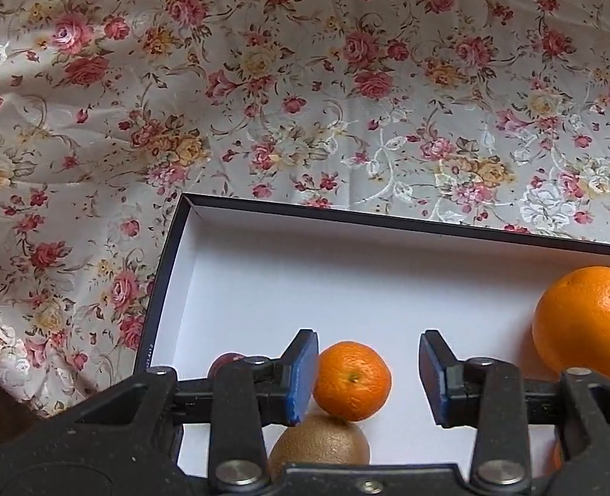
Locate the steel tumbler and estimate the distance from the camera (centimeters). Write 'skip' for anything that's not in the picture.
skip
Give a pixel on the box, and its distance along the optical axis in centimeters. Write 'skip' for anything that's not in the picture.
(427, 228), 25 centimeters
Q: distance between the spot at (9, 413) and the spot at (5, 84)? Report lengths in centimeters. A rough figure will do. Tell me briefly.
Straight line: 68 centimeters.
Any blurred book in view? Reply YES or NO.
NO
